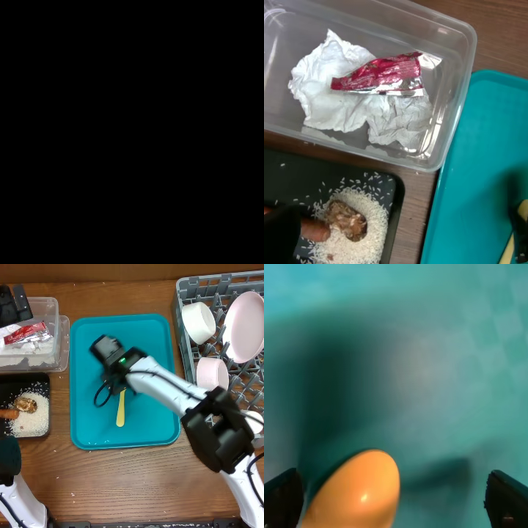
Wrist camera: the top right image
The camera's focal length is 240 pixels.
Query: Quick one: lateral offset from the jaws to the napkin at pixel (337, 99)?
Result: About 10.8 centimetres to the left, I think.
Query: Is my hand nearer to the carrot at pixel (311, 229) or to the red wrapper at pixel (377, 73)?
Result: Nearer: the red wrapper
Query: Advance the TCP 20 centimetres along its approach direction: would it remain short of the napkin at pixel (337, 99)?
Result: yes
